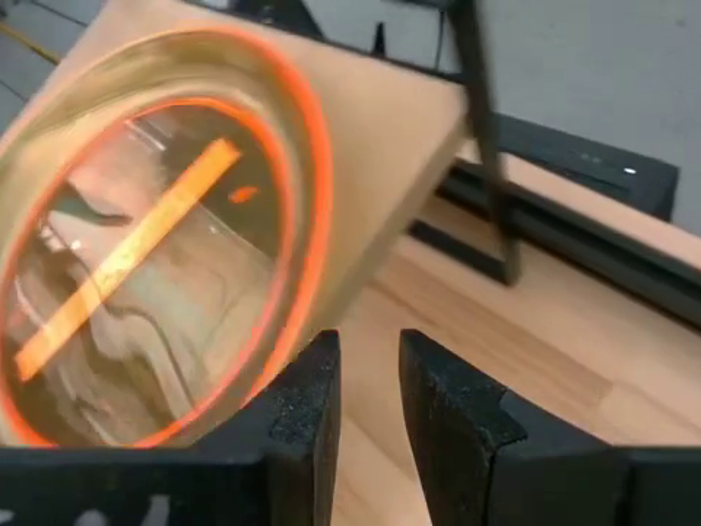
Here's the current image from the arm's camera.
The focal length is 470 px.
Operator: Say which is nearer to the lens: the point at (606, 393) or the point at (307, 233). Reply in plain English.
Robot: In this photo, of the point at (606, 393) and the point at (307, 233), the one closer to the camera is the point at (307, 233).
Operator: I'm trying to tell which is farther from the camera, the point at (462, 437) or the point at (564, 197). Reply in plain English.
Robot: When the point at (462, 437) and the point at (564, 197) are compared by camera distance, the farther is the point at (564, 197).
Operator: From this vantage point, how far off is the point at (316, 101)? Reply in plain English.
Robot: The camera sees the point at (316, 101) at a depth of 14 centimeters.
